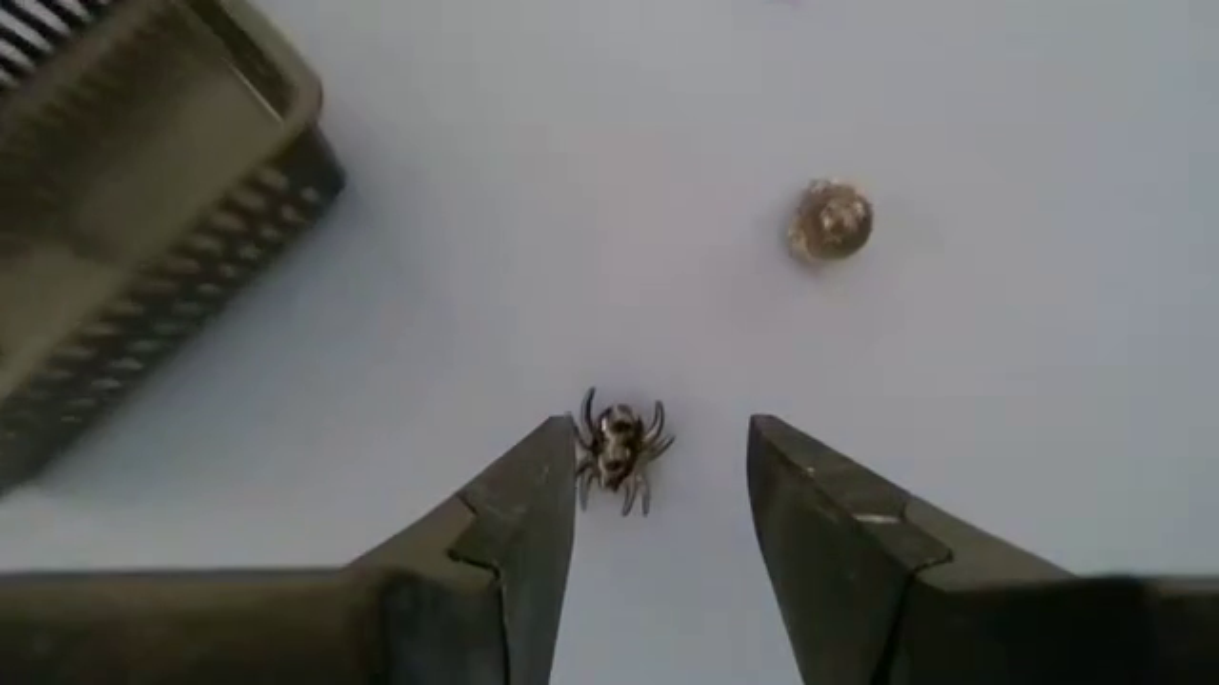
Input: How far does the camera sit from the round pale trinket near 831,221?
Output: 0.156 metres.
Input: In the real world, how wide is the round pale trinket near 831,221?
Output: Close to 0.021 metres.
Input: How far is the small dark-and-white spider trinket near 618,448 from where the picture was taken?
Output: Somewhere near 0.162 metres.
Input: Based on this photo, what's the distance between the round pale trinket near 831,221 and the small dark-and-white spider trinket near 618,448?
Output: Just about 0.079 metres.
